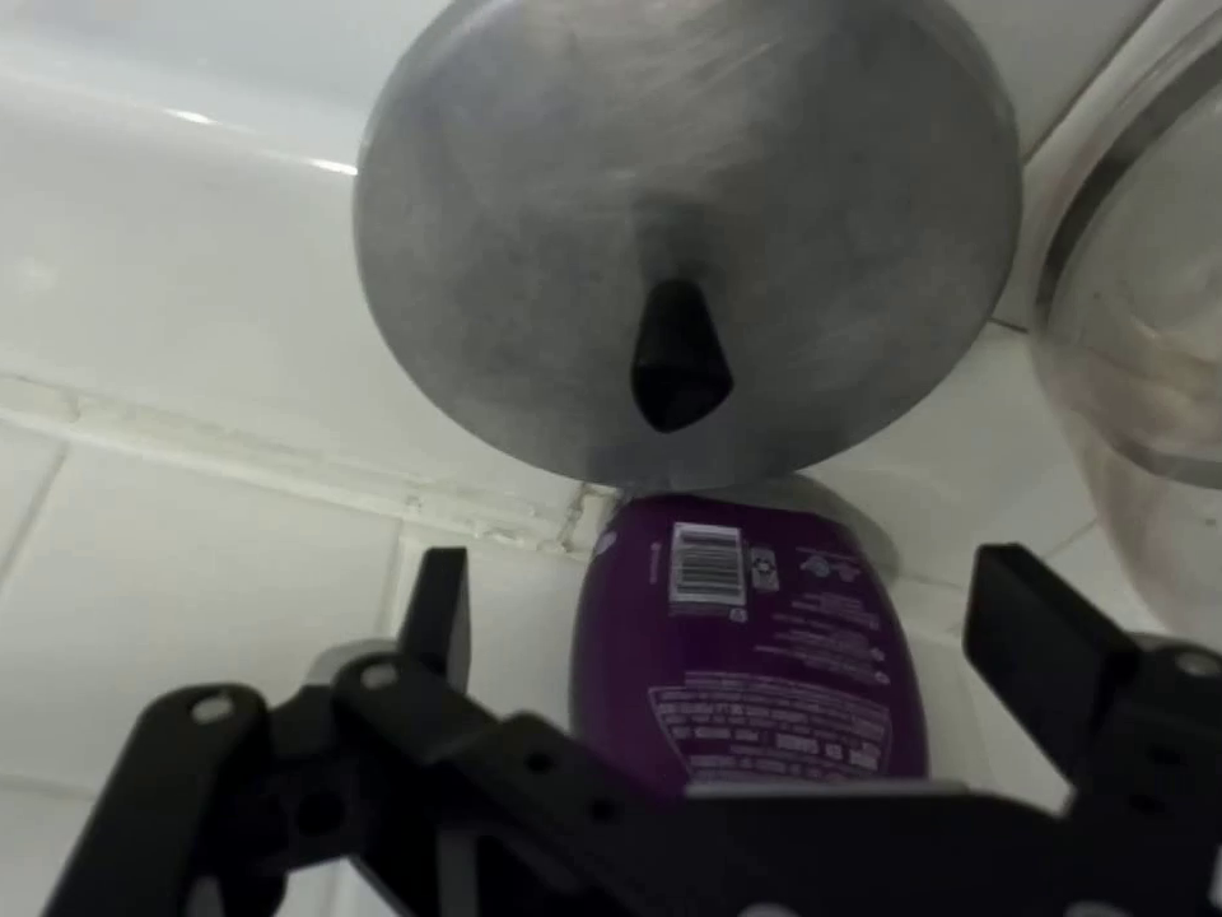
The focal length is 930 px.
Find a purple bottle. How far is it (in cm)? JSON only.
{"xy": [744, 679], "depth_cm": 25.1}
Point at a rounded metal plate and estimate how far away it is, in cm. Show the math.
Location: (755, 148)
Endpoints: (357, 244), (1012, 244)
Span in the image = 1012 − 357 = 655 px
True span ≈ 15.2 cm
Depth = focal length × true span / span in the image = 930 × 15.2 / 655 = 21.6 cm
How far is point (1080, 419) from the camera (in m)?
0.24
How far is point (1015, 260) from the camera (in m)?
0.22
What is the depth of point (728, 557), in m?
0.28
